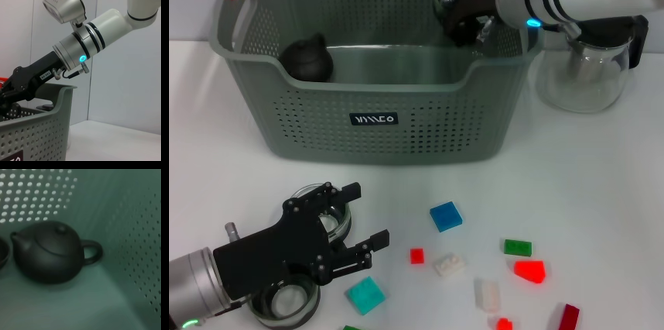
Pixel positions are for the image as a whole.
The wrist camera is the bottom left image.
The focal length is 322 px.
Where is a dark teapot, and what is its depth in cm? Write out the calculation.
Position in the image: (52, 254)
Edge pixels: (46, 221), (68, 280)
Size in pixels = √((68 − 46)² + (280 − 221)²) = 63 px
Physical size ≈ 7.3 cm
Distance = focal length × physical size ÷ size in pixels = 322 × 7.3 ÷ 63 = 37.3 cm
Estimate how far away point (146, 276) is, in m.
0.36
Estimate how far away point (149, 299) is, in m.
0.37
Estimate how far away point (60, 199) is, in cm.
37.8
